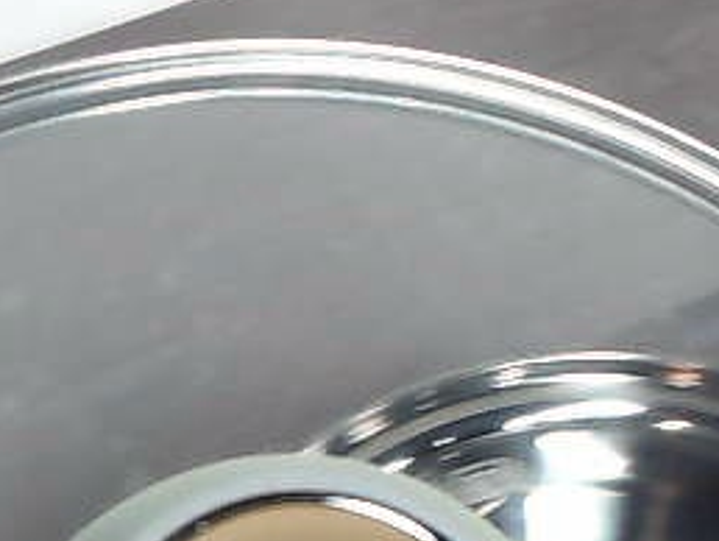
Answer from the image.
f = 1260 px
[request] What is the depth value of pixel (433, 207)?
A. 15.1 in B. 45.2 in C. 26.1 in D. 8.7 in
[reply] C
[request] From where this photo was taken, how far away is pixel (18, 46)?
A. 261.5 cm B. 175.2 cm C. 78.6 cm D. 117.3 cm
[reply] C
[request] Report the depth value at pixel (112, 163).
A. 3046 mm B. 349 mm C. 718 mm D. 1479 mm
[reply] C
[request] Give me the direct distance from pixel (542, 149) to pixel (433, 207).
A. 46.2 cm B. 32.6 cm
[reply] A
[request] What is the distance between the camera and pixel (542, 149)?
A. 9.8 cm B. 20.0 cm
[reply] B
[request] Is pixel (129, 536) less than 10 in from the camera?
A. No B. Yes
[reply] B
